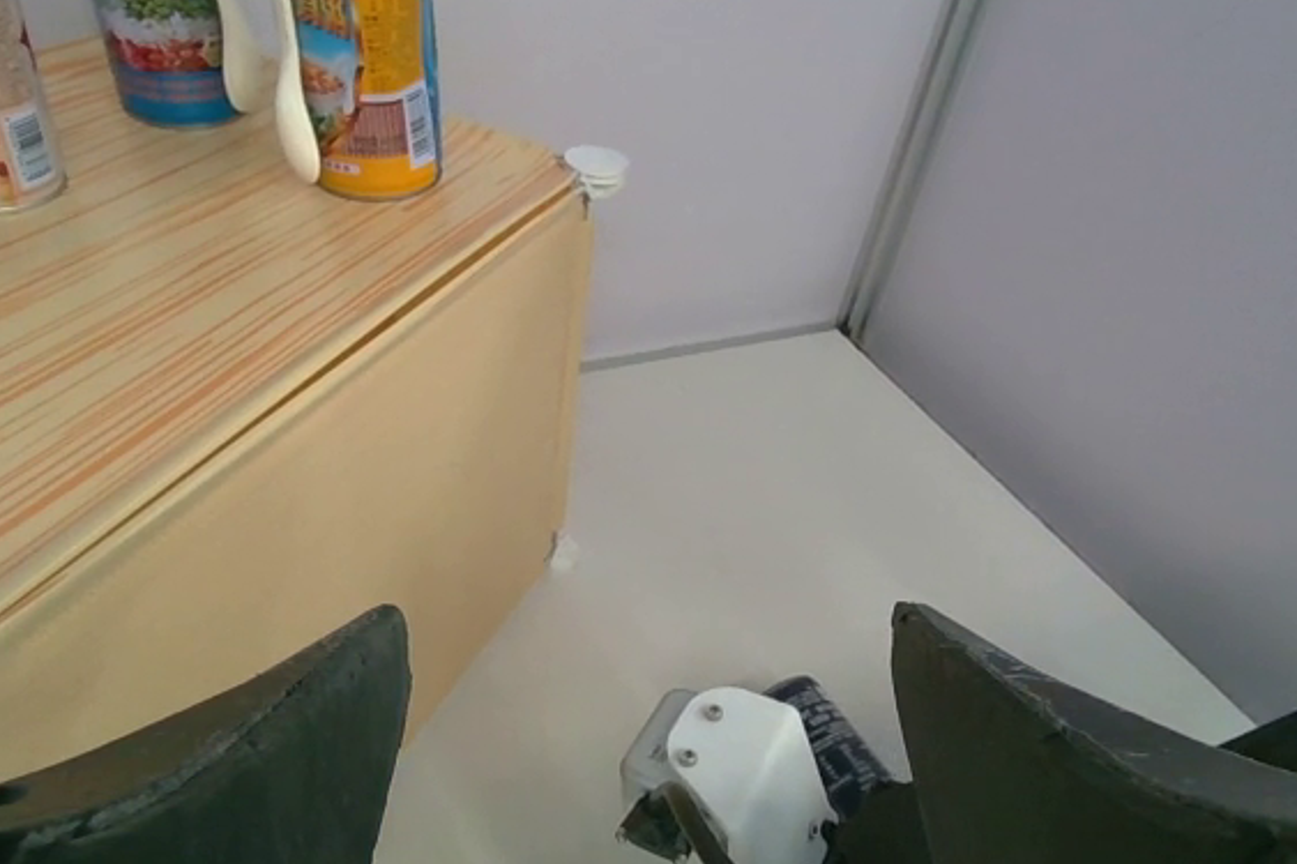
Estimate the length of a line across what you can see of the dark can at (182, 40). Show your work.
Actual size: about 5.6 cm
Edge pixels: (109, 53), (223, 33)
Size in the image = sqrt((223 - 109)^2 + (53 - 33)^2) = 116 px
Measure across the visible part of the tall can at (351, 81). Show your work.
Actual size: about 6.0 cm
Edge pixels: (304, 86), (437, 74)
Size in the image = sqrt((437 - 304)^2 + (86 - 74)^2) = 134 px
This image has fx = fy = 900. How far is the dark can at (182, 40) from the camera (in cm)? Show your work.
Distance = focal length * actual size / size in the image = 900 * 5.6 / 116 = 43.4 cm
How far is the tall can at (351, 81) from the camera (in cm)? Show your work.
Distance = focal length * actual size / size in the image = 900 * 6.0 / 134 = 40.3 cm
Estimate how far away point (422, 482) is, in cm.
43.5
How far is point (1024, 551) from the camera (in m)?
0.798
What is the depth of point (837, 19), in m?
0.789
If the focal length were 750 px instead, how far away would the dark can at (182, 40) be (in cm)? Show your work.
Distance = focal length * actual size / size in the image = 750 * 5.6 / 116 = 36.2 cm
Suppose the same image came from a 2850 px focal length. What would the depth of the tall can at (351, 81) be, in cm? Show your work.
Distance = focal length * actual size / size in the image = 2850 * 6.0 / 134 = 127.6 cm
